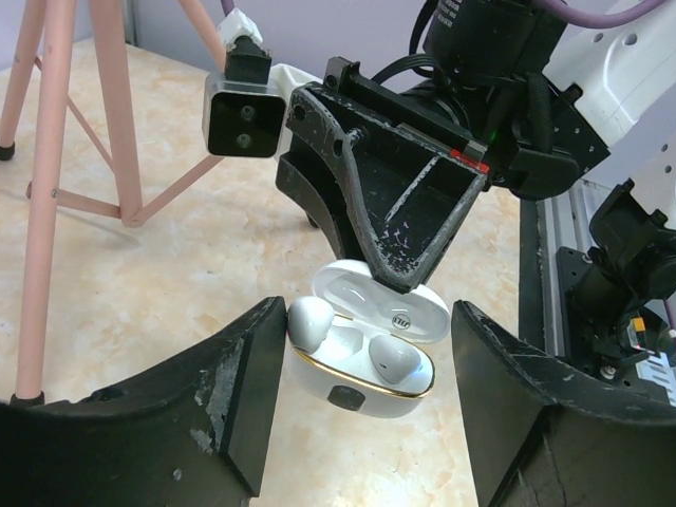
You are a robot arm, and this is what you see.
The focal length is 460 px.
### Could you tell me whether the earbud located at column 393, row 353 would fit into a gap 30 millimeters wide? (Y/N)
Y

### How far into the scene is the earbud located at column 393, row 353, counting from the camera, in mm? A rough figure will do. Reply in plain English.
Somewhere near 155 millimeters.

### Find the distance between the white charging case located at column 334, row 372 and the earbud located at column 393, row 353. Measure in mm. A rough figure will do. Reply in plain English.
They're about 21 millimeters apart.

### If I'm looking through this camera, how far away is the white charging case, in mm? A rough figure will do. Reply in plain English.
It's 151 millimeters away.

